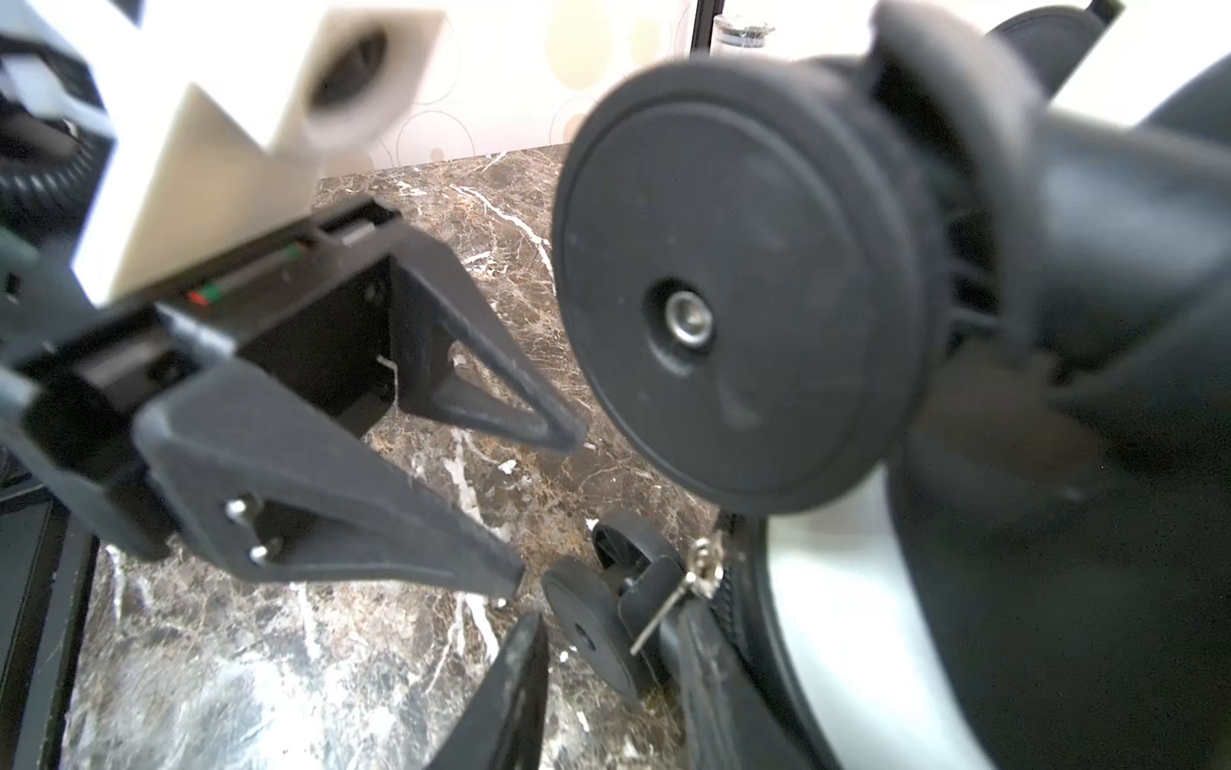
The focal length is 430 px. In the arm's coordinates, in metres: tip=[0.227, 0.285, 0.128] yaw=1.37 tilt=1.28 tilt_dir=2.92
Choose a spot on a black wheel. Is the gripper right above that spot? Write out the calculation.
Black wheel: pixel (617, 672)
Going straight down, the gripper lands at: (593, 739)
Gap right in the image ≈ 0.006 m
Gap up in the image ≈ 0.014 m
Image right, in the arm's axes = (cos(yaw), sin(yaw)) = (cos(1.37), sin(1.37)) = (0.199, 0.980)
Image up, in the arm's axes = (-sin(yaw), cos(yaw)) = (-0.980, 0.199)
Move = gap right * image right + gap up * image up = 0.006 * (0.199, 0.980) + 0.014 * (-0.980, 0.199) = (-0.013, 0.009) m
Goal = tip + move = (0.227, 0.285) + (-0.013, 0.009) = (0.214, 0.294) m
Length of the move = sqrt((-0.013)^2 + 0.009^2) = 0.016 m
Lined up (within 0.02 m)? 0.016 < 0.02, so yes
